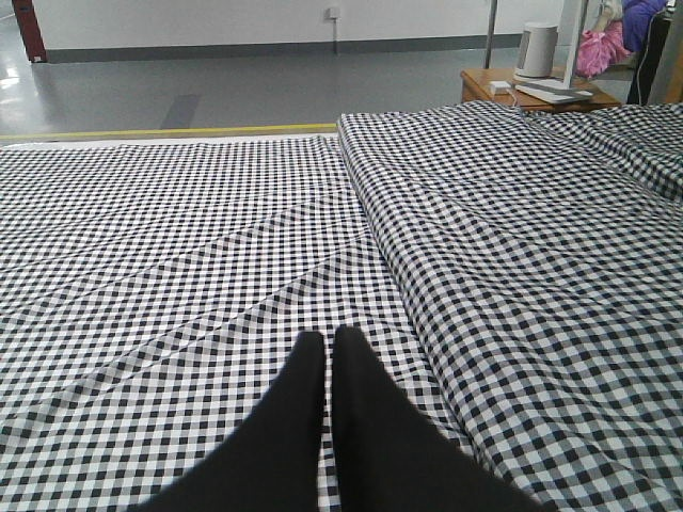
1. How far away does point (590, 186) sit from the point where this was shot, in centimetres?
97.4 cm
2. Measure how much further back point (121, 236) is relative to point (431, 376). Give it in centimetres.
35.4 cm
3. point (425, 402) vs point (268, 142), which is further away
point (268, 142)
